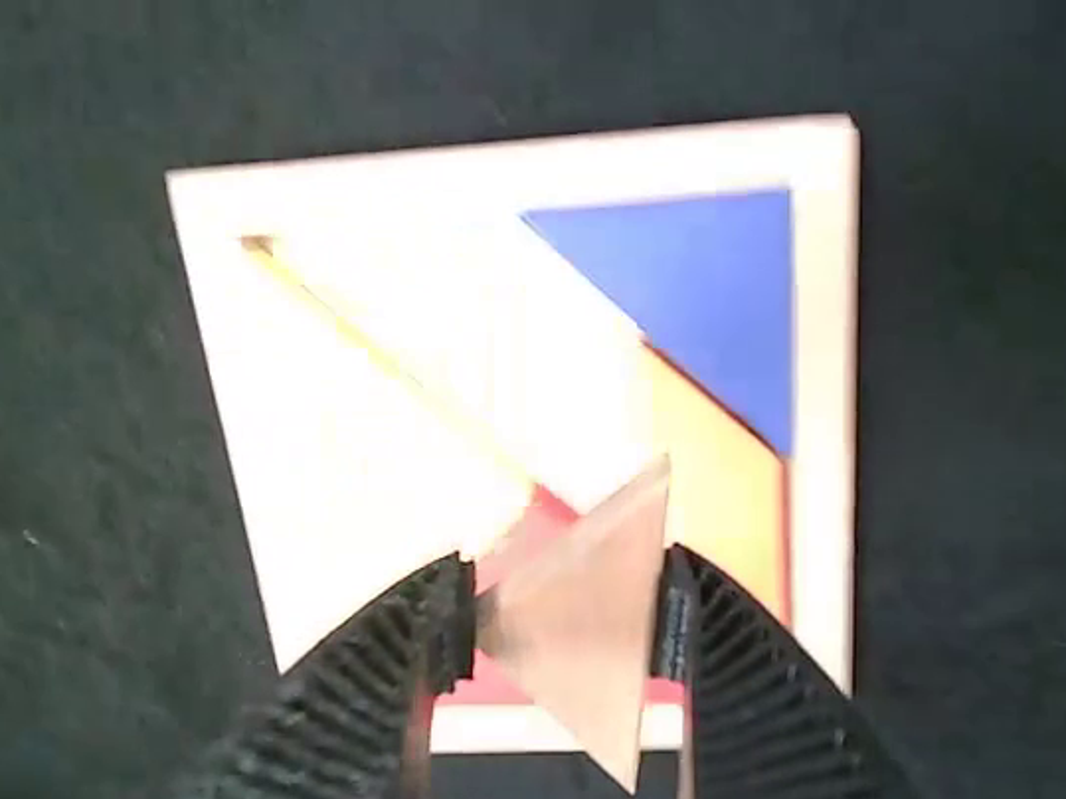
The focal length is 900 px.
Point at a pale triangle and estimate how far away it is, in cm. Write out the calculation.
Location: (592, 621)
Edges: (480, 604), (653, 625)
Apparent size = √((653 - 480)² + (625 - 604)²) = 174 px
Actual size ≈ 2.6 cm
Depth = focal length × actual size / apparent size = 900 × 2.6 / 174 = 13.4 cm
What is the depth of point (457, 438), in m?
0.182
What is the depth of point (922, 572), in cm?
18.3
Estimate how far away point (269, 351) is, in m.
0.179
